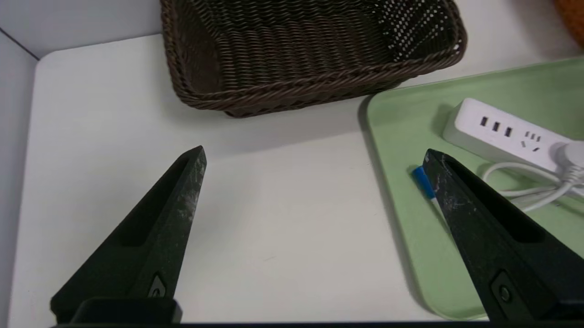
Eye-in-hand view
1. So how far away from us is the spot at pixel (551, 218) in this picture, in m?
0.327 m
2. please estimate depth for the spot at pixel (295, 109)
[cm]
38.0 cm
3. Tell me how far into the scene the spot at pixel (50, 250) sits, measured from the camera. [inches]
13.0 in
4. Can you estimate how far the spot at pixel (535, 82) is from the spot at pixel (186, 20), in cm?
45.1 cm
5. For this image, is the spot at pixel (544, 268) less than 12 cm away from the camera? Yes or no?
yes
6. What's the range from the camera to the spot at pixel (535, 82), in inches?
15.2 in
